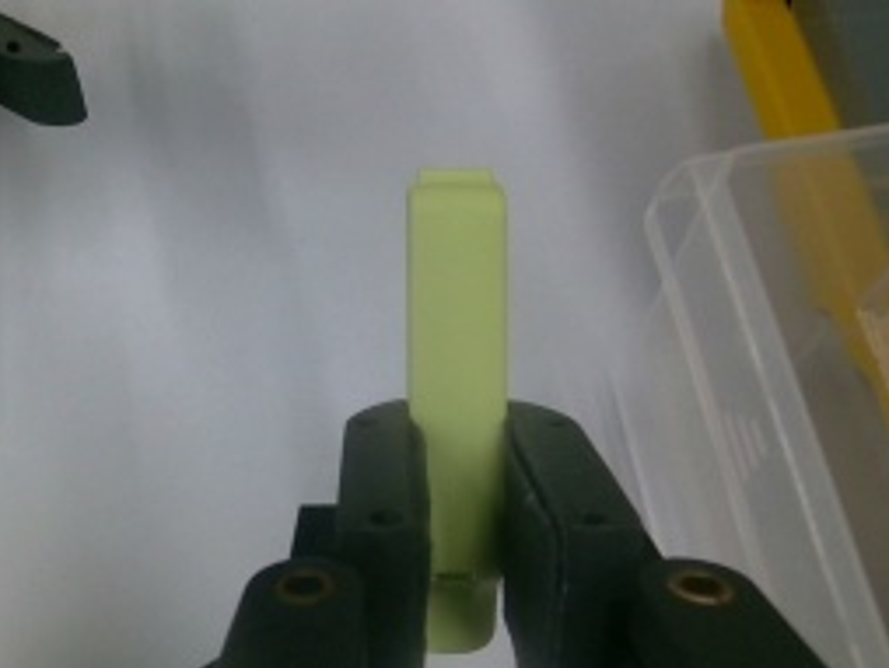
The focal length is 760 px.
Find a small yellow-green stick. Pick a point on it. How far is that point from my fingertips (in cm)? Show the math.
Where the fingertips would meet: pixel (446, 476), depth ~ 11.2 cm
Small yellow-green stick: pixel (456, 204), depth ~ 8.5 cm
Forward = object depth - fingertip depth = 8.5 - 11.2 = -2.7 cm
Right of the fingertips ~ -0.1 cm
Down from the fingertips ~ -3.2 cm
Distance = sqrt(forward**2 + right**2 + down**2) = sqrt((-2.7)**2 + (-0.1)**2 + (-3.2)**2) = 4.2 cm
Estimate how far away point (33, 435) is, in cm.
24.7
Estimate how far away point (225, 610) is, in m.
0.225
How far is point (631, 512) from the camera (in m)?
0.076
